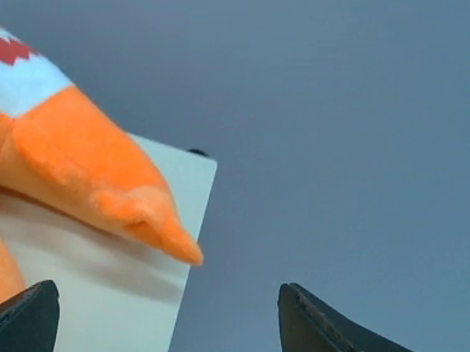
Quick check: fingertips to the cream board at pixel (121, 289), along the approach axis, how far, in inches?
The cream board at pixel (121, 289): 2.5 inches.
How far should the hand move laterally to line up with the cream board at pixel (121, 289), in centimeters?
Approximately 3.1 centimeters to the left.
